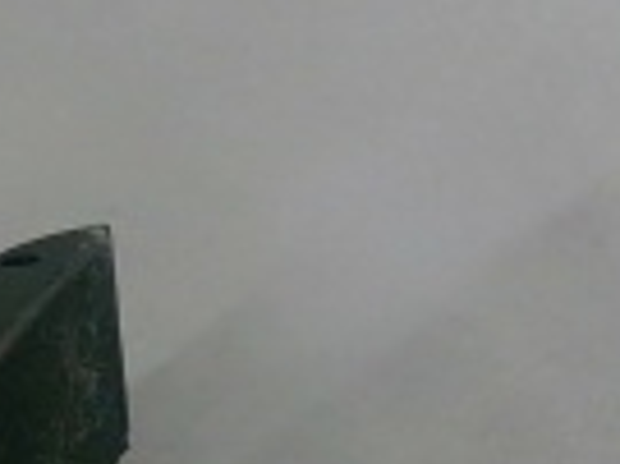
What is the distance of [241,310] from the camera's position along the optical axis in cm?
12.6

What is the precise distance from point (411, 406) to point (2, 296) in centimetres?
5.4

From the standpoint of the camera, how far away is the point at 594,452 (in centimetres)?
12.1

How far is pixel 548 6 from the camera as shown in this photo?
14.8 centimetres

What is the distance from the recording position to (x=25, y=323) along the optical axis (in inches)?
3.30

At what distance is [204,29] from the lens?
0.468 ft

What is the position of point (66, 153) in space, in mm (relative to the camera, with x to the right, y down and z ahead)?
(-31, -10, 134)

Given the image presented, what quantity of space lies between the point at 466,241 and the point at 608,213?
0.021 meters

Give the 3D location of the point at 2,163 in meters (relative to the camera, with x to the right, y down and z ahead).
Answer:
(-0.039, -0.009, 0.133)

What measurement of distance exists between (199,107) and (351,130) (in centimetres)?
2.1

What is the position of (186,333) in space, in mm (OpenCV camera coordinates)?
(-15, 13, 125)

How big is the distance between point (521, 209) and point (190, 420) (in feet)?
0.171

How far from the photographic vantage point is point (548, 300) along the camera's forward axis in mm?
129

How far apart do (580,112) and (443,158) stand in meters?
0.022

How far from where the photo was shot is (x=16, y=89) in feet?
0.450

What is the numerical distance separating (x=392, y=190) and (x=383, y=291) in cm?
1.5

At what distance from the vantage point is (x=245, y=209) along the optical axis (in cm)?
13.2

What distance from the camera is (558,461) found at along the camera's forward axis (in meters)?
0.120
